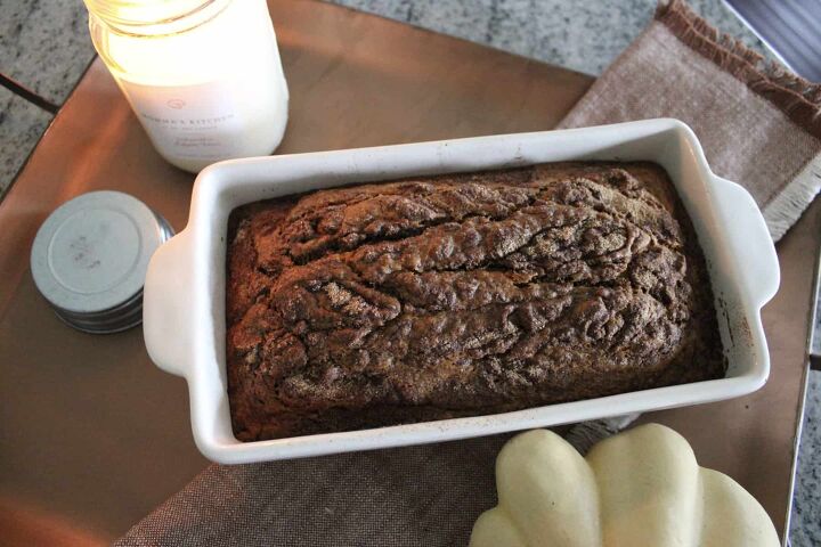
- Work out how far the loaf pan handle at pixel [169, 307] is from the camera's viewpoint. Use metres. Number only.
= 0.500
- Give the depth of the cracked bread crust at pixel [462, 299] relative to the camera. Use metres. Number only.
= 0.492
- distance camera the candle label at pixel [197, 116]
Use metres. Number only.
= 0.549
- Please give distance of the candle label at pixel [197, 116] from the metal candle lid at pixel [97, 259]. Use metres. Number only.
= 0.092
- i need the depth for the white ceramic loaf pan at pixel [258, 179]
Use metres. Number only.
= 0.530
- How far does the camera sit from the metal candle lid at pixel [97, 259], in metres? Number only.
= 0.565
